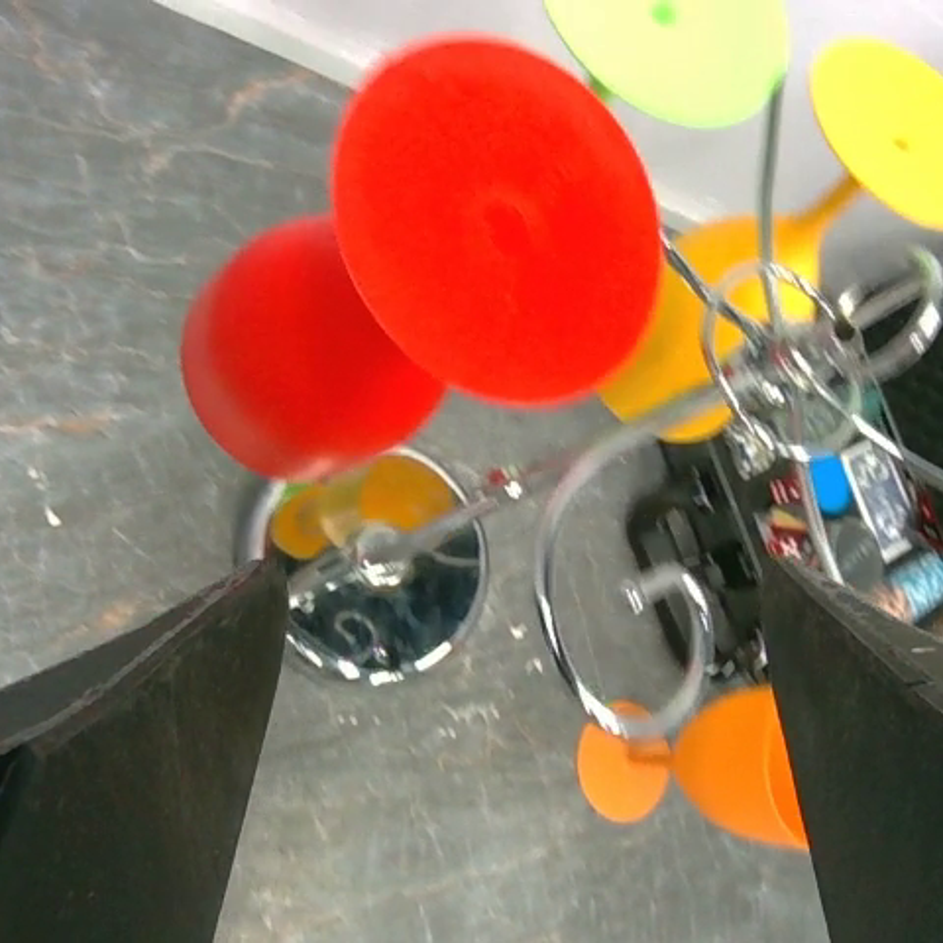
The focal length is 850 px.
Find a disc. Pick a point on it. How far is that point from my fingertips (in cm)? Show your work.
Where the fingertips would meet: pixel (528, 580), depth ≈ 14.9 cm
Disc: pixel (494, 197), depth ≈ 16.8 cm
Forward = object depth - fingertip depth = 16.8 - 14.9 = 1.9 cm
Right of the fingertips ≈ -0.7 cm
Down from the fingertips ≈ -7.3 cm
Distance = sqrt(forward^2 + right^2 + down^2) = sqrt(1.9^2 + (-0.7)^2 + (-7.3)^2) = 7.6 cm
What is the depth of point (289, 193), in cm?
52.6
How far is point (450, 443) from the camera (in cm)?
54.3
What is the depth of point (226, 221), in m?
0.499
